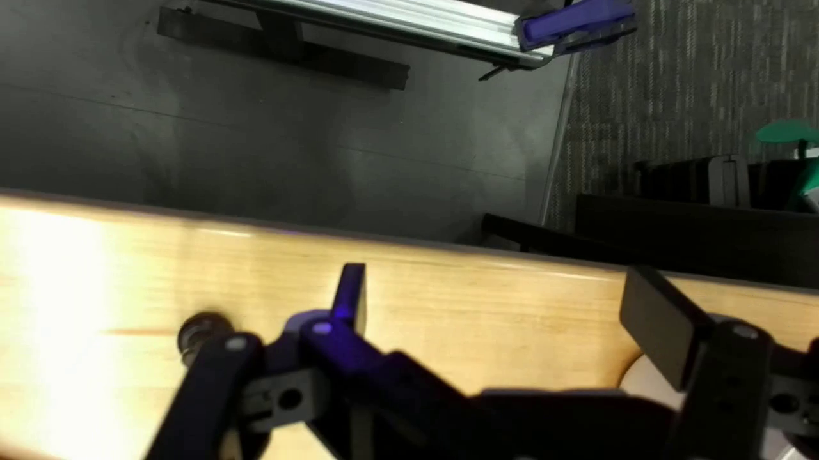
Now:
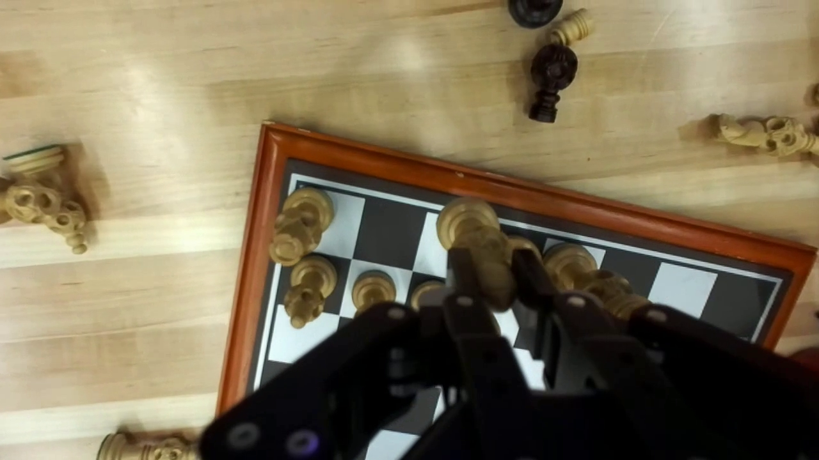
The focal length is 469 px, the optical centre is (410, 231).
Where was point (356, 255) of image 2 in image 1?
out of view
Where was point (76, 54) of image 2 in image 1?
out of view
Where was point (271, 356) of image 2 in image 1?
out of view
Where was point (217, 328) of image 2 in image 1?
out of view
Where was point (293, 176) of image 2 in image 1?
out of view
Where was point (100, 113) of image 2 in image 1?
out of view
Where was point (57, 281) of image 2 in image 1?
out of view
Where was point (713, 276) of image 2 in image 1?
out of view
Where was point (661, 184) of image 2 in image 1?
out of view
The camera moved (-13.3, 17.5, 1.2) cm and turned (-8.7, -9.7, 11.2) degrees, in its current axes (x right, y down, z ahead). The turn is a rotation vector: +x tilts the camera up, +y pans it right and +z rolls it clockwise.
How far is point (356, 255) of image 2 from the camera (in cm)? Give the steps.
Same point in image 1: out of view, so can't triangulate
Depth by eye ≈ 29.6 cm
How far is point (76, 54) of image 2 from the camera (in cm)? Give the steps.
Same point in image 1: out of view, so can't triangulate
Depth by eye ≈ 27.7 cm
